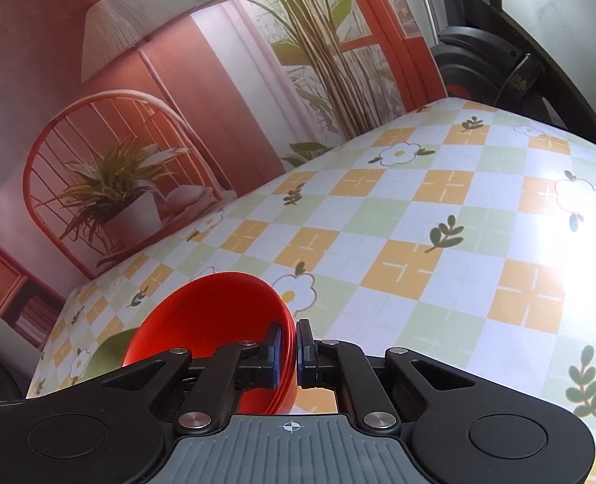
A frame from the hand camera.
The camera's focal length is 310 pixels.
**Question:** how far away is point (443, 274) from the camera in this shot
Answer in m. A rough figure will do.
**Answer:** Looks like 0.23 m.

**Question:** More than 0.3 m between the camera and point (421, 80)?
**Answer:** yes

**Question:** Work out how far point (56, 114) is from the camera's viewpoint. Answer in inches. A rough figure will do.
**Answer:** Point (56, 114) sits about 17 in away.

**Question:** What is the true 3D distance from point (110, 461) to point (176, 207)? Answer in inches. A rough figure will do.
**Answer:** Around 25 in, point to point.

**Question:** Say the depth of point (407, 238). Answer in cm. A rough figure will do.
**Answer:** The depth is 28 cm.

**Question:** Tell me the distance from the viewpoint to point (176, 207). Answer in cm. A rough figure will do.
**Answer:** I'd say 63 cm.

